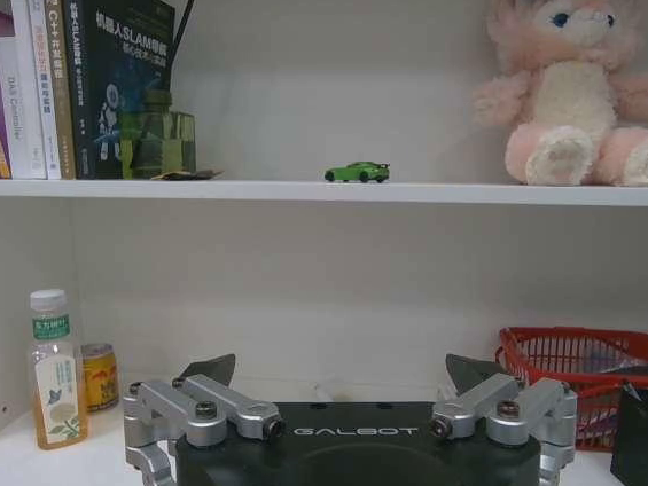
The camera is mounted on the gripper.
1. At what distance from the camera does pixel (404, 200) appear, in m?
0.479
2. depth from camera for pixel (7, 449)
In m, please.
0.568
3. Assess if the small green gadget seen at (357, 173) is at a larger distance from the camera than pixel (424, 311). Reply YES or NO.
NO.
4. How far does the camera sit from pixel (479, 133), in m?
0.690
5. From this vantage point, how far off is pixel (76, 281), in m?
0.774
